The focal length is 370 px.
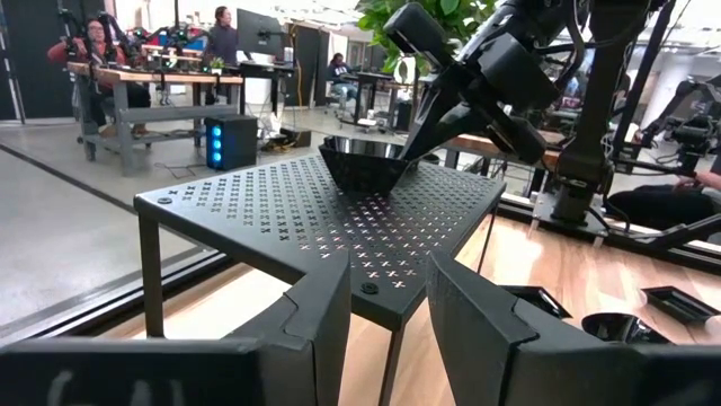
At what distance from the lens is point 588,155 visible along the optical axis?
620 mm

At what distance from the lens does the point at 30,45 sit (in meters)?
3.62

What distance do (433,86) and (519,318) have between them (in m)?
0.30

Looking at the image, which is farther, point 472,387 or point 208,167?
point 208,167

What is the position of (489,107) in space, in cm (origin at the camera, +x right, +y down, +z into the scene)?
(11.8, -9.2, 33.8)

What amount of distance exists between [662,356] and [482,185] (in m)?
0.39

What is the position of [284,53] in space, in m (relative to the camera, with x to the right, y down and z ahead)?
(-0.779, -1.518, 3.606)

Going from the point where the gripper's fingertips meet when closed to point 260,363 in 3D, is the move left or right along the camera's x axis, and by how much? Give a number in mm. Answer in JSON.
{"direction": "left", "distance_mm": 20}

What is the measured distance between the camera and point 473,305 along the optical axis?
2.92 inches

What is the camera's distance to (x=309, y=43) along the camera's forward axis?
12.946ft

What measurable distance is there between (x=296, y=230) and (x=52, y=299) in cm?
185.4

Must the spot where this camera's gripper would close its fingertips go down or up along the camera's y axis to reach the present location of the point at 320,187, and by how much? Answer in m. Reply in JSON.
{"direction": "up", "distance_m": 0.037}

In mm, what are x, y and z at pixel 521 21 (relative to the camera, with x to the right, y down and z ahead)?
(135, -158, 310)

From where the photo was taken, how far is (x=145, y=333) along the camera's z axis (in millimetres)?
335

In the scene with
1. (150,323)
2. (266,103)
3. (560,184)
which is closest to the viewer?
(150,323)

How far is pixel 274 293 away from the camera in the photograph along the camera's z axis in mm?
398

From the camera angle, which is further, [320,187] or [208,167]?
[208,167]

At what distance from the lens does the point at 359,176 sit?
34.6 cm

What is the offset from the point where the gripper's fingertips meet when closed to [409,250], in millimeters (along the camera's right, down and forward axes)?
(20, 10, 131)

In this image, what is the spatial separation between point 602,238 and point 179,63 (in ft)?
9.93

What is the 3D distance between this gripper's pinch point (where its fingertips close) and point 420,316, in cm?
29.4

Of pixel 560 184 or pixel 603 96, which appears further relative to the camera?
pixel 560 184

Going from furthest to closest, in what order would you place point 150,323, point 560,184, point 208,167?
point 208,167 → point 560,184 → point 150,323

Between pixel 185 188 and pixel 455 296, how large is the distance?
0.28m

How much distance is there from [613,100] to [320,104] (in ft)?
12.88

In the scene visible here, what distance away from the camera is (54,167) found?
120.26 inches

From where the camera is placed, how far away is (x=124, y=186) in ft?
9.23
